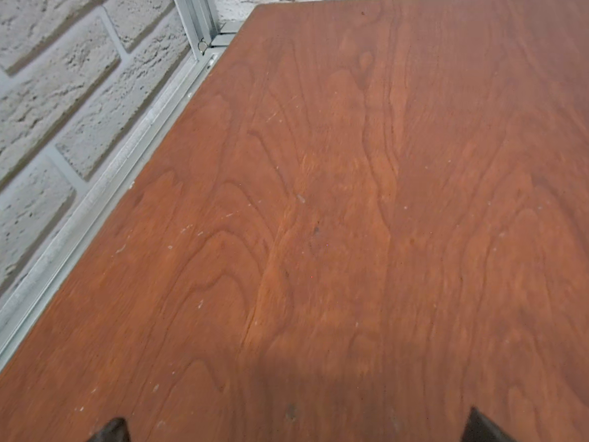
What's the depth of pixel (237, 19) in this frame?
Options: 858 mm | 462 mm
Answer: 462 mm
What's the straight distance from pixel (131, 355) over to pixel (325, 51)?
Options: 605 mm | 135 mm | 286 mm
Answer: 286 mm
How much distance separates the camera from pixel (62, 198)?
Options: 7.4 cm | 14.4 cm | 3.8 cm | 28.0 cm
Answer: 28.0 cm
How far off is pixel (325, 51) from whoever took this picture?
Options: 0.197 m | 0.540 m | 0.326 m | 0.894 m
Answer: 0.326 m
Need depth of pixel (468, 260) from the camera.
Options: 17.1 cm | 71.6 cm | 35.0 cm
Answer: 17.1 cm
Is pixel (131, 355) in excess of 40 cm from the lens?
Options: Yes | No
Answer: No
